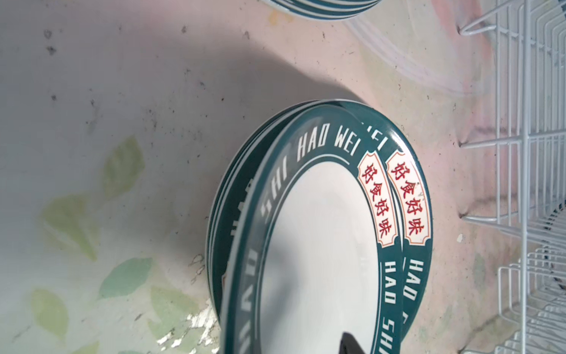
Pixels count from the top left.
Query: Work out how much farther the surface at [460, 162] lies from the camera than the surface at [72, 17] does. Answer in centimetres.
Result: 15.6
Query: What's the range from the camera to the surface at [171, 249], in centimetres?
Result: 14.3
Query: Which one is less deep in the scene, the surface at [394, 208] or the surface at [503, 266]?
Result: surface at [394, 208]
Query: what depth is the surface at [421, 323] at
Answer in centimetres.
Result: 24.9
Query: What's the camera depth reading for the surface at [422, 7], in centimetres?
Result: 25.0
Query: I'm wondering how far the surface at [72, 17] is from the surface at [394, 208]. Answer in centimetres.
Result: 21.7
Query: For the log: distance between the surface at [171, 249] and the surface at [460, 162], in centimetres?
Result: 30.1
